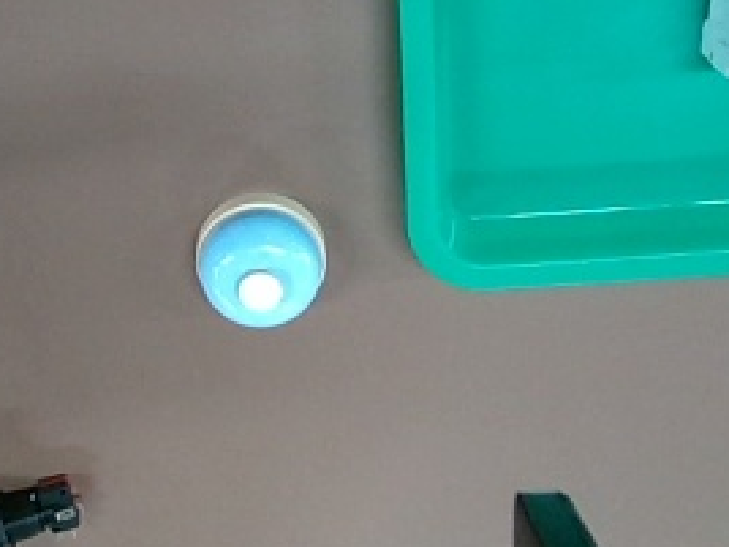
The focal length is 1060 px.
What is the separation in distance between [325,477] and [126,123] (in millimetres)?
229

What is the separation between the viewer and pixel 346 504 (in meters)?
0.609

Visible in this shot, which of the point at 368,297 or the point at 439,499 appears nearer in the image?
the point at 368,297

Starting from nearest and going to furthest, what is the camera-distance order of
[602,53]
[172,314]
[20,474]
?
[602,53]
[172,314]
[20,474]

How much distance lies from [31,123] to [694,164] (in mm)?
322

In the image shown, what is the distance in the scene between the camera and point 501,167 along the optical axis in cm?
51.8

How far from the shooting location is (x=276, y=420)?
0.579 metres

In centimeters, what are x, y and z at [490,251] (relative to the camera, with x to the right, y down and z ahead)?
(6.0, -1.2, 51.6)

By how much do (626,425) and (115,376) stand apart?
0.904 ft

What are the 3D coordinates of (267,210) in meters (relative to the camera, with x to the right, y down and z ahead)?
(-0.047, -0.030, 0.504)

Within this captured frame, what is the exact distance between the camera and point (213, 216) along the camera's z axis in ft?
1.689

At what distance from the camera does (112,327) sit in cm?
54.4

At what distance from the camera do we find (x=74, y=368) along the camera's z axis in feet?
1.818

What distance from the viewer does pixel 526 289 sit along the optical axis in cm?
55.1

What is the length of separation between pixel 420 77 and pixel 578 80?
82 millimetres

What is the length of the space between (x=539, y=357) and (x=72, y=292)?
0.245 m

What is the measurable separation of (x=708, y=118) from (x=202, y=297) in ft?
0.865

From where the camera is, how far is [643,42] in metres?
0.494

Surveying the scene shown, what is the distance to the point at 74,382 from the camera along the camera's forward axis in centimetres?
55.9

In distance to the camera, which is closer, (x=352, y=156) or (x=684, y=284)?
(x=352, y=156)

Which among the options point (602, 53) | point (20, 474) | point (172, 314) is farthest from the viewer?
point (20, 474)

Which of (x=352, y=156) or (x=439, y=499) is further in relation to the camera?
(x=439, y=499)

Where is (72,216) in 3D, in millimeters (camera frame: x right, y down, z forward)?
(-145, -28, 513)
